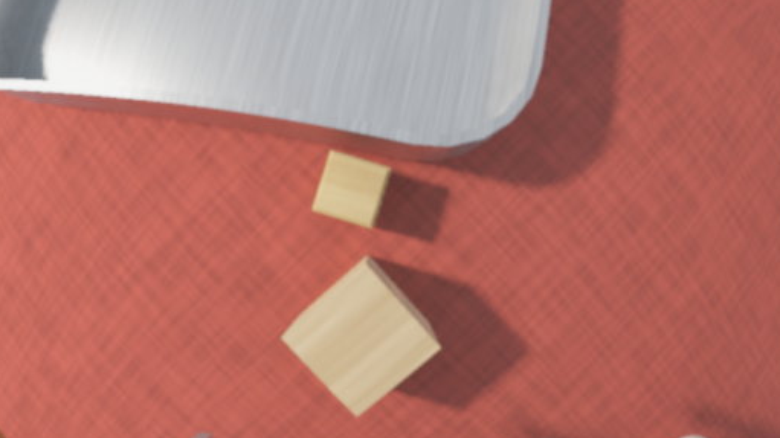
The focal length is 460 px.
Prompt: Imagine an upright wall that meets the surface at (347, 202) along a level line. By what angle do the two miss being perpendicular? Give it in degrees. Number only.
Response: 0

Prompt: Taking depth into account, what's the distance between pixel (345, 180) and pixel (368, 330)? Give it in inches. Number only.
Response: 2.3

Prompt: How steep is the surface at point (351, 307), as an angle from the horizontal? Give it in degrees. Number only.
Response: 0

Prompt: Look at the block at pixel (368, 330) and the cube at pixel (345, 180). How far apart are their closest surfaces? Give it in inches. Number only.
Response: 0.5

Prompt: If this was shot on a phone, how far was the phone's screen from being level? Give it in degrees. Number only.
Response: 1

